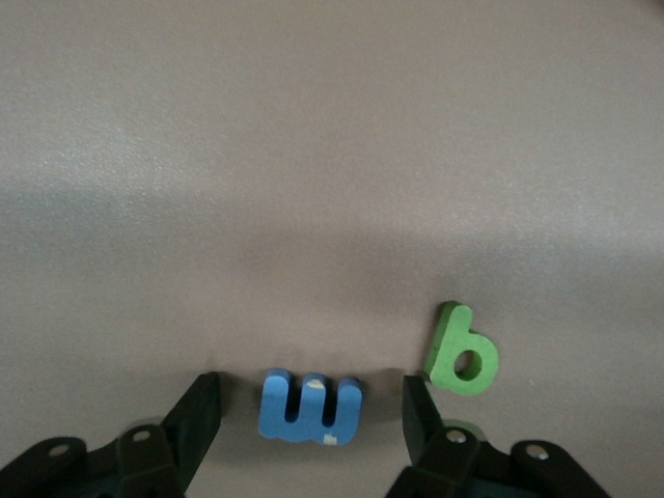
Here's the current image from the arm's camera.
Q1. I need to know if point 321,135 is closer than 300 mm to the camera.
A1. yes

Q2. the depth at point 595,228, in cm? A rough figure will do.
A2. 15 cm

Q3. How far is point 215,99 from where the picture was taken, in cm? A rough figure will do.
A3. 14 cm

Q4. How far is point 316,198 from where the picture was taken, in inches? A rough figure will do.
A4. 6 in

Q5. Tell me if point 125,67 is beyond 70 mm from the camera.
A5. yes

